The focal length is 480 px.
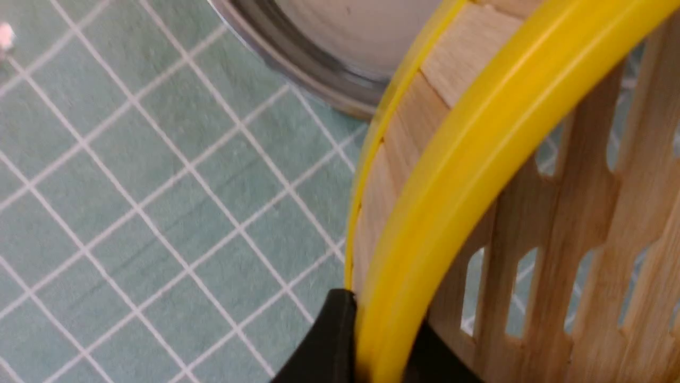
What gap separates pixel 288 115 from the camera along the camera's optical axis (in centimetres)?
30.0

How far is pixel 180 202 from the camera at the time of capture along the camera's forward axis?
29.6cm

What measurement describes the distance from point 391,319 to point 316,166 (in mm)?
234

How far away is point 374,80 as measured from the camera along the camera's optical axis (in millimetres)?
280

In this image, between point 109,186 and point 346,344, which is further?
point 109,186

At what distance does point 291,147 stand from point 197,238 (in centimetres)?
8.1

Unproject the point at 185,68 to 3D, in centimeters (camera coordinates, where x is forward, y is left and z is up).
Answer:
(28.9, 9.8, 7.8)

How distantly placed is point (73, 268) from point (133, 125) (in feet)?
0.31

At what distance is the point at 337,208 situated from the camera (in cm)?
31.1

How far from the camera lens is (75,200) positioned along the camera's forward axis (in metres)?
0.29

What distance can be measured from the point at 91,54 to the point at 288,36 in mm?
118

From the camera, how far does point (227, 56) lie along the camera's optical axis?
0.29 metres

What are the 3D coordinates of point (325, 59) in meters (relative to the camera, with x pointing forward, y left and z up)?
(0.273, 0.014, 0.080)

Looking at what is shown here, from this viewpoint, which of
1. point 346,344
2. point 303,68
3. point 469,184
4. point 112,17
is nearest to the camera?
point 469,184

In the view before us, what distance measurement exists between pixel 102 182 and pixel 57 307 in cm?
8.0

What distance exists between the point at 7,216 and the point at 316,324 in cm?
26.9

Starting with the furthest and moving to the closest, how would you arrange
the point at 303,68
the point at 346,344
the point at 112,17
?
the point at 112,17 > the point at 303,68 > the point at 346,344

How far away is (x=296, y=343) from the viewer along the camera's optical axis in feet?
1.03

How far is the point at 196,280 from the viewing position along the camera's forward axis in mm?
302

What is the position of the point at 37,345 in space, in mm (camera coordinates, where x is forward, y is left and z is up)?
(292, 188, -88)

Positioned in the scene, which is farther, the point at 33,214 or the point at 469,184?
the point at 33,214

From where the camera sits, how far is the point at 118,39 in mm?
281
